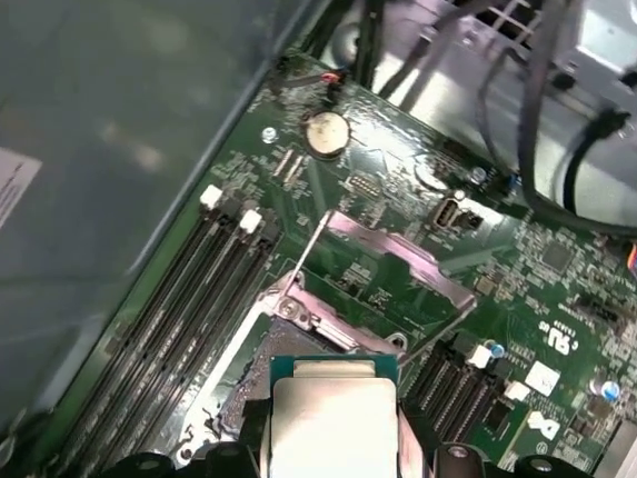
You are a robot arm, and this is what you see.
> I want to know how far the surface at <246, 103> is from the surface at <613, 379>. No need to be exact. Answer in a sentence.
It's about 21cm.
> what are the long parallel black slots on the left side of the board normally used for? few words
holding RAM modules
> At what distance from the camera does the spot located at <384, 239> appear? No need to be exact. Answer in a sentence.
That's 21cm.
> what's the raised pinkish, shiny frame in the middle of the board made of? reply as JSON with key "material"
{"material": "metal"}
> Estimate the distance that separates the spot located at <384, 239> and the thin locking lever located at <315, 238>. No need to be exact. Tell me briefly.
approx 3cm
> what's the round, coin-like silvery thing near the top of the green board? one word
battery
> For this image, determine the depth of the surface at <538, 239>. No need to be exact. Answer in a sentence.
It's 21cm away.
